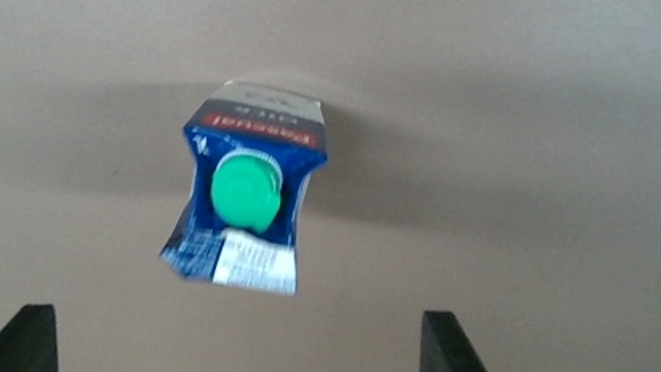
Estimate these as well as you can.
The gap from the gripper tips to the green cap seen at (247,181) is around 13 centimetres.
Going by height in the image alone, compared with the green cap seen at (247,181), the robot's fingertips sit lower.
